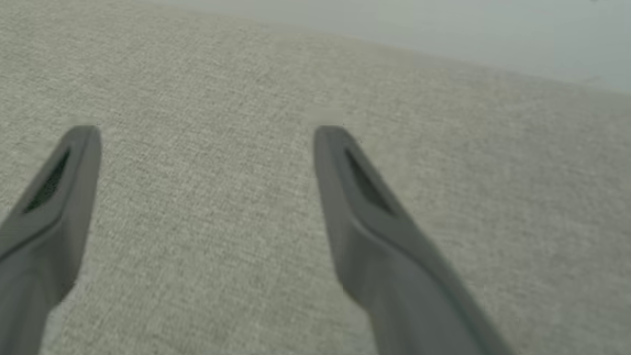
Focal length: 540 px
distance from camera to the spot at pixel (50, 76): 239 millimetres
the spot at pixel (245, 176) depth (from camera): 205 millimetres
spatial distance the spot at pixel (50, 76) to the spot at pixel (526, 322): 217 millimetres
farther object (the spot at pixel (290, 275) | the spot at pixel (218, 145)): The spot at pixel (218, 145)
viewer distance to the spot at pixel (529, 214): 209 millimetres
